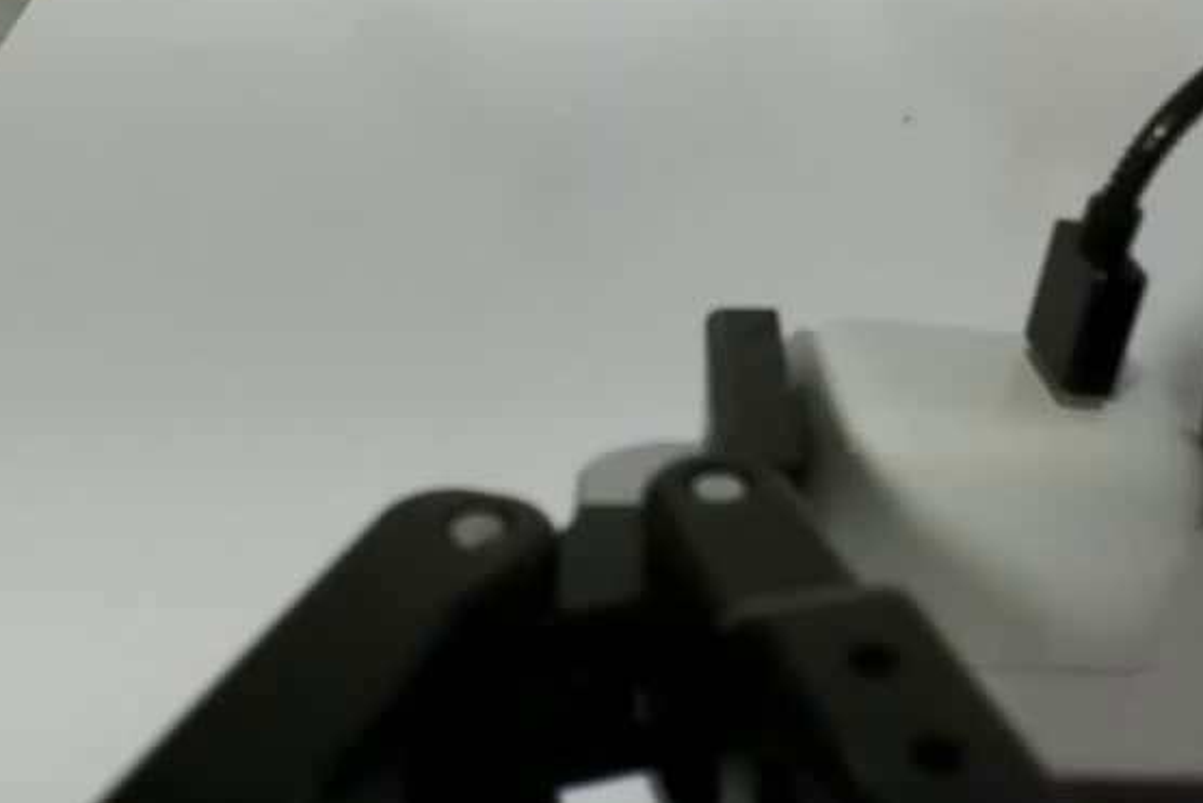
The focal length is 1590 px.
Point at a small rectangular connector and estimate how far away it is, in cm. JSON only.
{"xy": [1098, 321], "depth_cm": 16.7}
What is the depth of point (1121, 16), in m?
0.230
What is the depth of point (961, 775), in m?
0.087
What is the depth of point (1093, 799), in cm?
8.9
